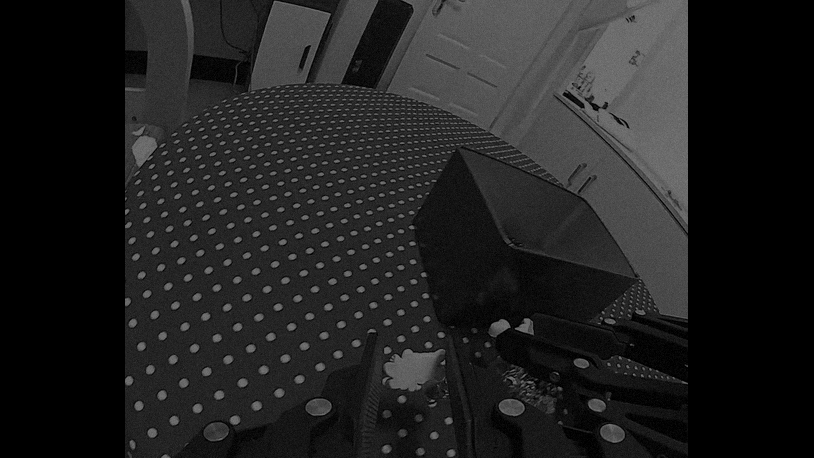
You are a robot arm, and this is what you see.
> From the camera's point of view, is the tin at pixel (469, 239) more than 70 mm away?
Yes.
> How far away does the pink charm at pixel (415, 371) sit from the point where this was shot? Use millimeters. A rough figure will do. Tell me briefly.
The pink charm at pixel (415, 371) sits about 126 mm away.
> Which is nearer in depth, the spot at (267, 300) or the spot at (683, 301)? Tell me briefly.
That's the spot at (267, 300).
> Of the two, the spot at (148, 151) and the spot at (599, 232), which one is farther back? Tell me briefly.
I'd go with the spot at (148, 151).
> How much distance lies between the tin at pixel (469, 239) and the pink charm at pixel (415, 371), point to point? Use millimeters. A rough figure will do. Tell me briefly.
About 81 mm.
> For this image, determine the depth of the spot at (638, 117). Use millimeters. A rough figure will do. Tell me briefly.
Maybe 1344 mm.
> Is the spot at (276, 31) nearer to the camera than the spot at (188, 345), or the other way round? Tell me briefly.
Pretty sure it's the spot at (188, 345).
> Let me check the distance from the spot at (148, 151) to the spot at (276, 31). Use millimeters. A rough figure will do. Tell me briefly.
~991 mm
